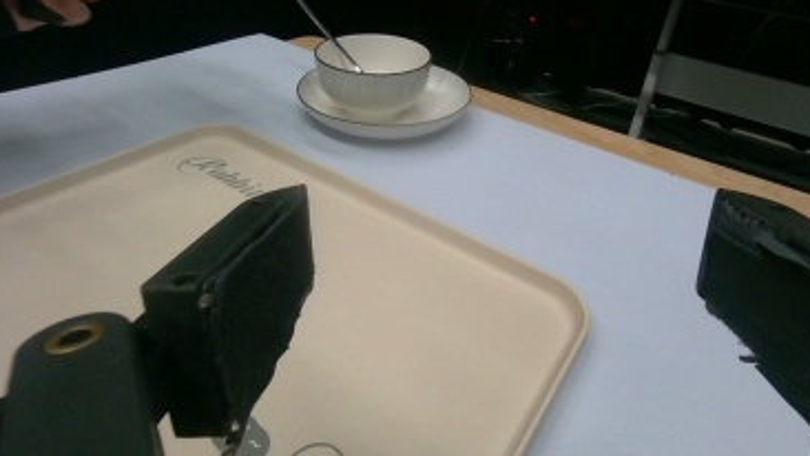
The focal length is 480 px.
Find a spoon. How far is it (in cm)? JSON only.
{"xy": [335, 43], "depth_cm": 49.4}
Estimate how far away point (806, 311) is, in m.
0.066
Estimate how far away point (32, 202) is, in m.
0.340
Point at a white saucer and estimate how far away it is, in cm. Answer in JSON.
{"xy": [443, 102], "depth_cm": 50.9}
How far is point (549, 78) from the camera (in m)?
2.125
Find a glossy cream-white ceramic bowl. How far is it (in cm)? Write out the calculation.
Location: (375, 94)
Endpoints: (319, 76), (428, 76)
Apparent span = 428 - 319 = 109 px
Physical span ≈ 10.1 cm
Depth = focal length · physical span / apparent span = 480 · 10.1 / 109 = 44.5 cm
